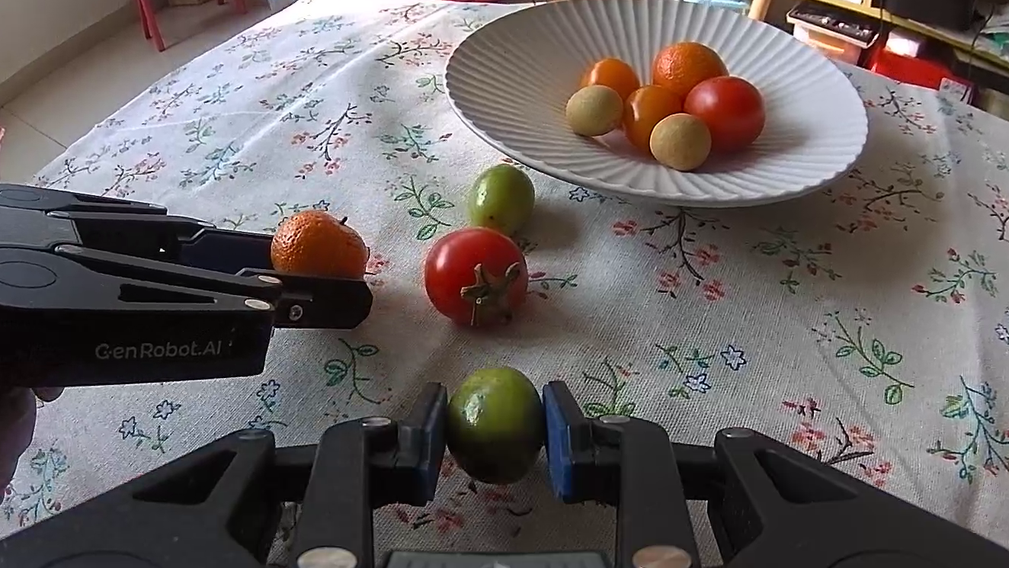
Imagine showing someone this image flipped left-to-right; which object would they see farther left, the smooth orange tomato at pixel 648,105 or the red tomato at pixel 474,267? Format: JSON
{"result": "the smooth orange tomato"}
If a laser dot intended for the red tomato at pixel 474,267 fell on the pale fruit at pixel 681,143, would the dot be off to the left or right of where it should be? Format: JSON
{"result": "right"}
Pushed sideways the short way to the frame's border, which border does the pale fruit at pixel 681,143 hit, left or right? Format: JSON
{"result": "right"}
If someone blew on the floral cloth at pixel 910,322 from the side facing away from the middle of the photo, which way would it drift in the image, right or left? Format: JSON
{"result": "left"}
